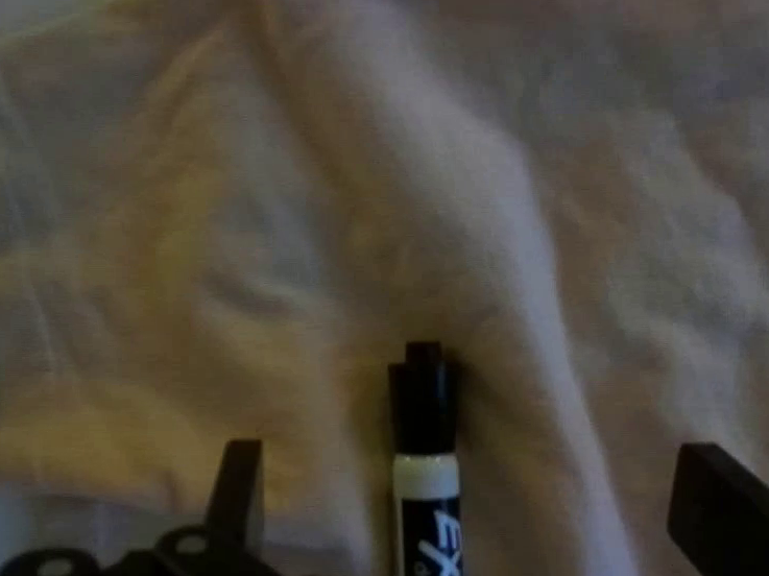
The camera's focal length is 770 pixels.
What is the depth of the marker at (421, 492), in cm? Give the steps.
Physical span ≈ 1.8 cm
Endpoints: (392, 494), (460, 491)
Span in pixels = sqrt((460 - 392)^2 + (494 - 491)^2) = 68 px
Distance = focal length * physical span / span in pixels = 770 * 1.8 / 68 = 20.4 cm
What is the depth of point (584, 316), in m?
0.193
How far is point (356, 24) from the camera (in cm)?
19.9
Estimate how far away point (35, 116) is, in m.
0.231
